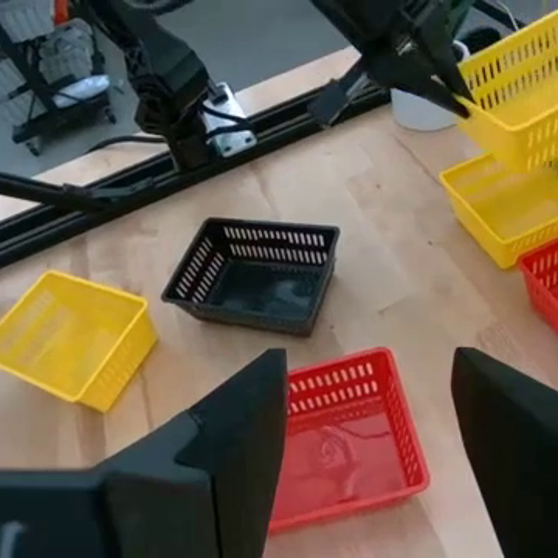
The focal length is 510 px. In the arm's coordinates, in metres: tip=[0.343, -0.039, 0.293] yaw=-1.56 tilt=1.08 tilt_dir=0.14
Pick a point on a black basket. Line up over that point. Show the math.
Black basket: pixel (251, 276)
Going straight down, the gripper lands: below the picture
Error right in the picture: about -0.159 m
Error up in the picture: about 0.302 m
Picture right, in the arm's axes = (cos(yaw), sin(yaw)) = (cos(-1.56), sin(-1.56)) = (0.011, -1.000)
Picture up, in the arm's axes = (-sin(yaw), cos(yaw)) = (1.000, 0.011)
Move = error right * picture right + error up * picture up = -0.159 * (0.011, -1.000) + 0.302 * (1.000, 0.011) = (0.300, 0.162) m
Target = tip + move = (0.343, -0.039) + (0.300, 0.162) = (0.643, 0.123) m
Distance to move = sqrt(0.300^2 + 0.162^2) = 0.341 m
Already lined up (within 0.02 m)? 0.341 >= 0.02, so no
